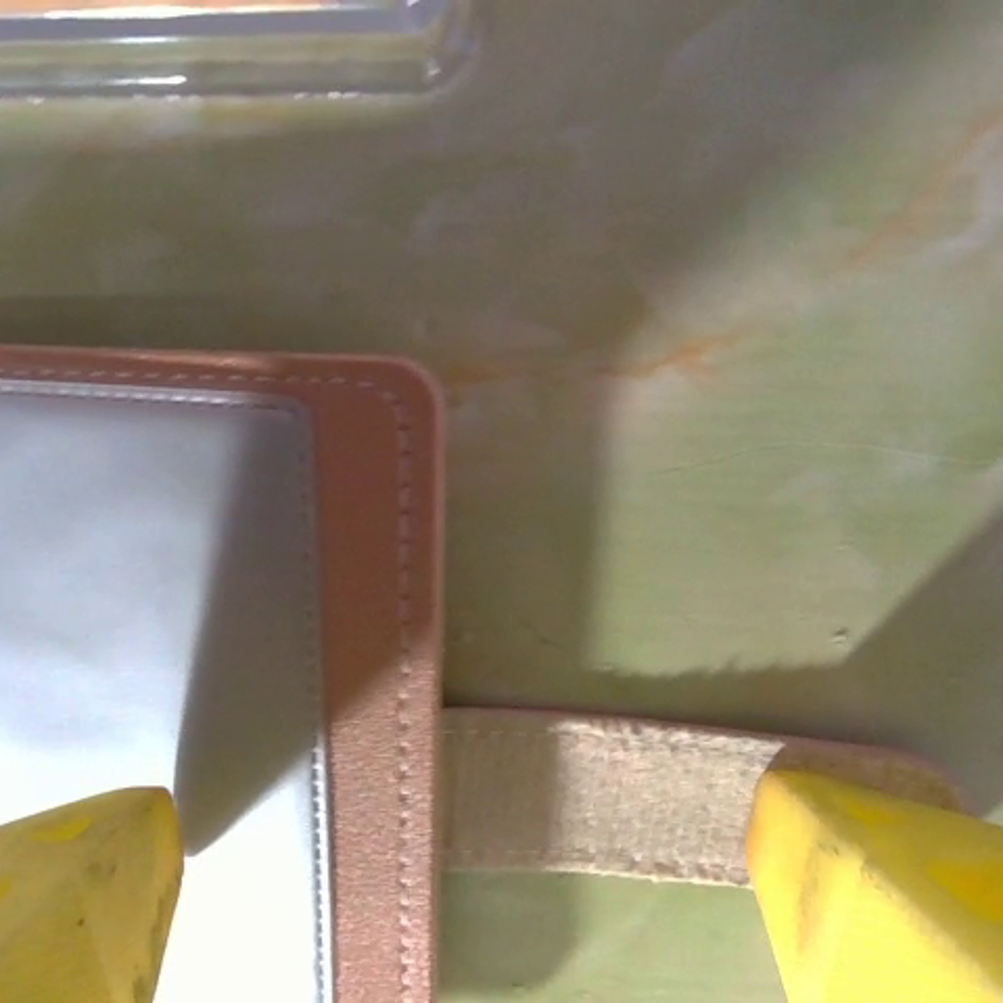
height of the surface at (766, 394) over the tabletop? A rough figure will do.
0 cm
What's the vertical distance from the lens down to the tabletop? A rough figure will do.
9 cm
